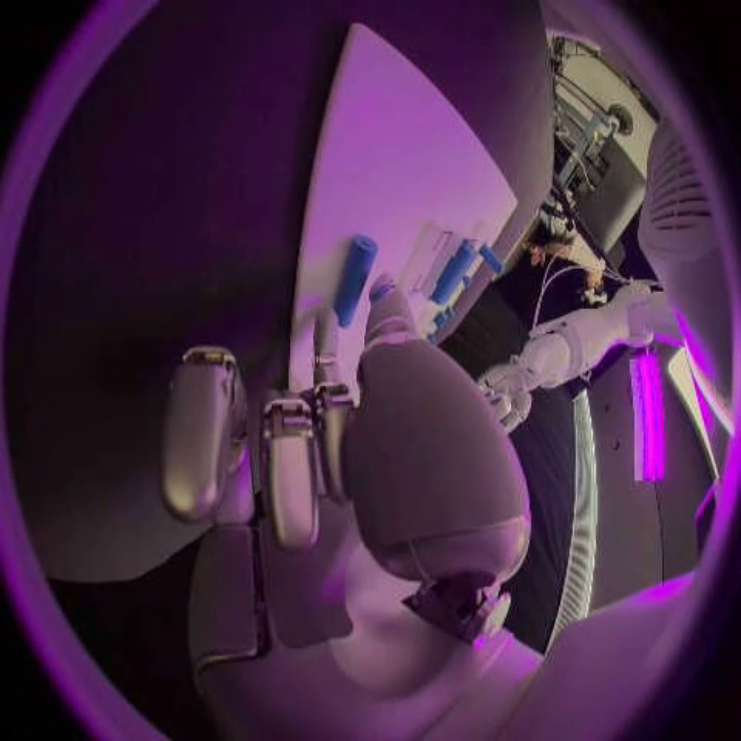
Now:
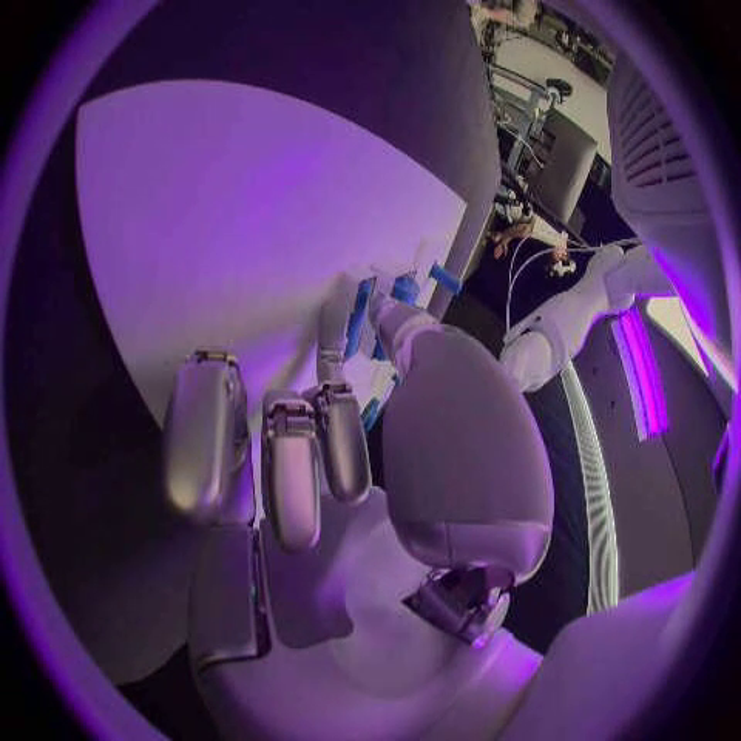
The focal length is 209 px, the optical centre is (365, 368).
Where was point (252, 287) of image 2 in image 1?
[387, 202]
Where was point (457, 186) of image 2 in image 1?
[512, 180]
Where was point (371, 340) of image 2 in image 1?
[433, 282]
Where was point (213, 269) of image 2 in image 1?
[376, 177]
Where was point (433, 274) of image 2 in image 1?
[481, 251]
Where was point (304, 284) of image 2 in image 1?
[410, 216]
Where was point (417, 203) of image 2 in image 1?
[484, 187]
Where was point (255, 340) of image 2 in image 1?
[374, 241]
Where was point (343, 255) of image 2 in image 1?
[435, 207]
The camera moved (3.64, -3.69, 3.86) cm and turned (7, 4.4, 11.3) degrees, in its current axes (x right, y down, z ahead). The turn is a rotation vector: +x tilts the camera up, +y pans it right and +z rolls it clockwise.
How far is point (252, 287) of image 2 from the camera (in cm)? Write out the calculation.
Match in image 1: (387, 202)
Lens distortion: too large to triangulate
Depth by eye ≈ 7.5 cm
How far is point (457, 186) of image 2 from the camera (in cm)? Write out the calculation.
Match in image 1: (512, 180)
Lens distortion: too large to triangulate
Depth by eye ≈ 20.6 cm
